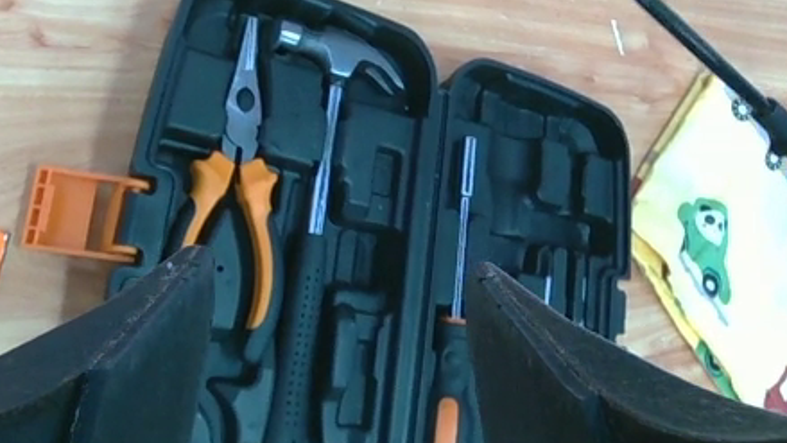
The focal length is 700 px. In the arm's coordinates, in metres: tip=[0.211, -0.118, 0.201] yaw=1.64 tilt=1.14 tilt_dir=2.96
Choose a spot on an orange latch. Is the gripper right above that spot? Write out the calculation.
Orange latch: at (65, 216)
Spot straight below the gripper: (140, 293)
Offset right in the picture ≈ -0.035 m
Offset up in the picture ≈ 0.031 m
Picture right, in the arm's axes = (cos(yaw), sin(yaw)) = (cos(1.64), sin(1.64)) = (-0.069, 0.998)
Picture up, in the arm's axes = (-sin(yaw), cos(yaw)) = (-0.998, -0.069)
Move = offset right * picture right + offset up * picture up = -0.035 * (-0.069, 0.998) + 0.031 * (-0.998, -0.069) = (-0.029, -0.037) m
New position = tip + move = (0.211, -0.118) + (-0.029, -0.037) = (0.182, -0.155) m
Length of the move = sqrt((-0.029)^2 + (-0.037)^2) = 0.047 m
Lined up (within 0.02 m)? 0.047 >= 0.02, so no
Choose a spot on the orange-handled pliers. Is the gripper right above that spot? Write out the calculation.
Orange-handled pliers: at (212, 174)
Spot straight below the gripper: (140, 293)
Offset right in the picture ≈ 0.023 m
Offset up in the picture ≈ 0.053 m
Picture right, in the arm's axes = (cos(yaw), sin(yaw)) = (cos(1.64), sin(1.64)) = (-0.069, 0.998)
Picture up, in the arm's axes = (-sin(yaw), cos(yaw)) = (-0.998, -0.069)
Move = offset right * picture right + offset up * picture up = 0.023 * (-0.069, 0.998) + 0.053 * (-0.998, -0.069) = (-0.054, 0.019) m
New position = tip + move = (0.211, -0.118) + (-0.054, 0.019) = (0.157, -0.099) m
Length of the move = sqrt((-0.054)^2 + 0.019^2) = 0.057 m
Lined up (within 0.02 m)? 0.057 >= 0.02, so no
